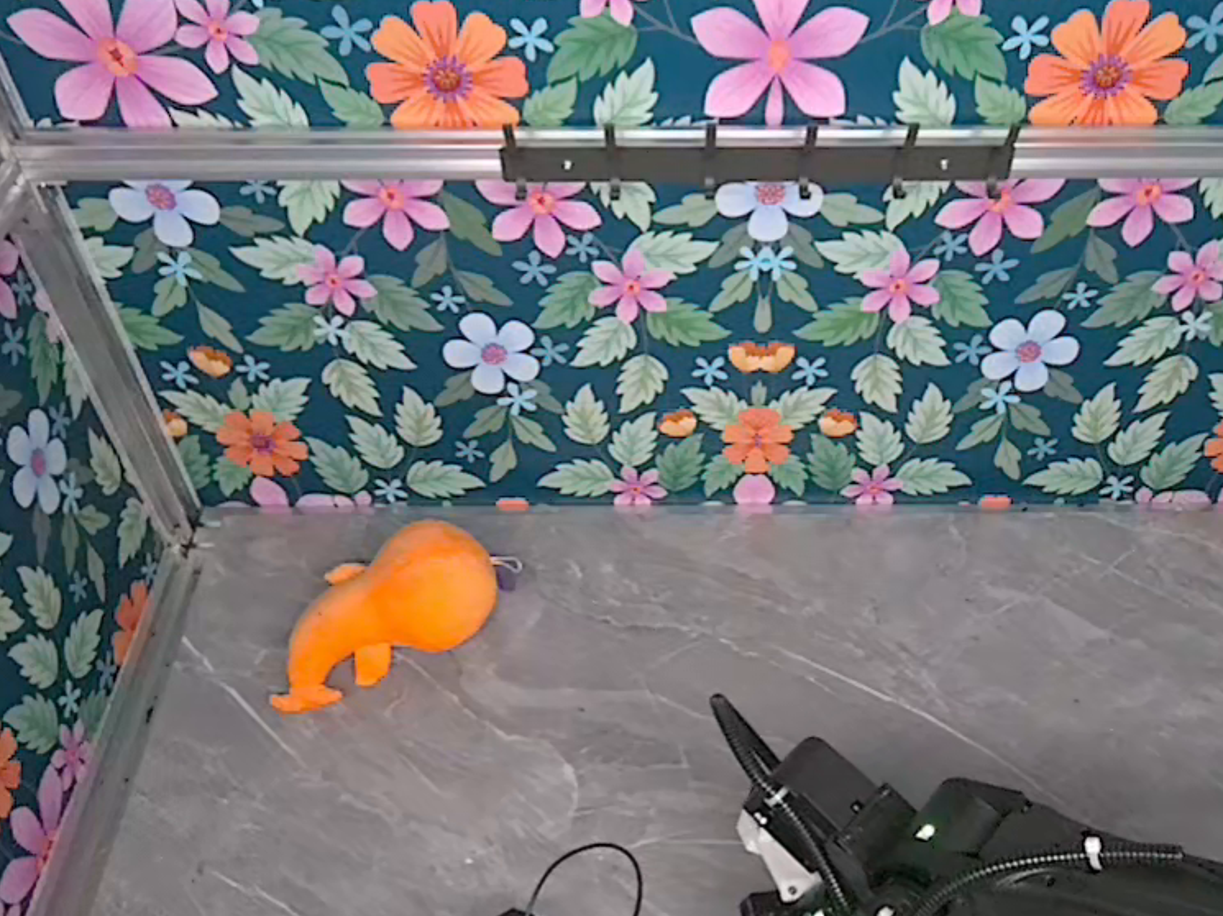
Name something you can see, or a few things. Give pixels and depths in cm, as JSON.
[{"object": "orange plush toy", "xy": [432, 586], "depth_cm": 108.3}]
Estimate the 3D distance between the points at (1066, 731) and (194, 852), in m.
0.754
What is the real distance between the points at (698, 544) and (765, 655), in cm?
15.3
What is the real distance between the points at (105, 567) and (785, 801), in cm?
78.7
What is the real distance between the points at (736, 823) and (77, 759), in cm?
60.6
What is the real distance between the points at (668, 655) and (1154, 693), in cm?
44.4
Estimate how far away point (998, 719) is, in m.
1.082
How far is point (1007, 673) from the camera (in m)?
1.102
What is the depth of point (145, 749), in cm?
106.4
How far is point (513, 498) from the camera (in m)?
1.257
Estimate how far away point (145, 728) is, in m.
1.091
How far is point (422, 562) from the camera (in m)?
1.069
